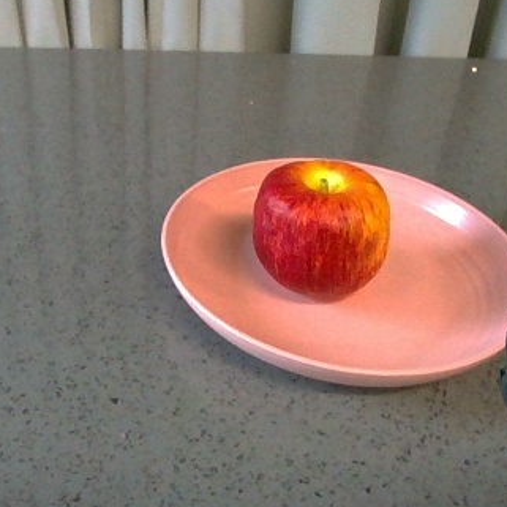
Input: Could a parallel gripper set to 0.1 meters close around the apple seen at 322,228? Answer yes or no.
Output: yes
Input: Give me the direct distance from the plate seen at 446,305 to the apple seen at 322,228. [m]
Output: 0.090 meters
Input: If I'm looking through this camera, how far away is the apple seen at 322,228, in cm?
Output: 30.0 centimeters
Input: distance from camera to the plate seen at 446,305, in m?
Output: 0.331 meters
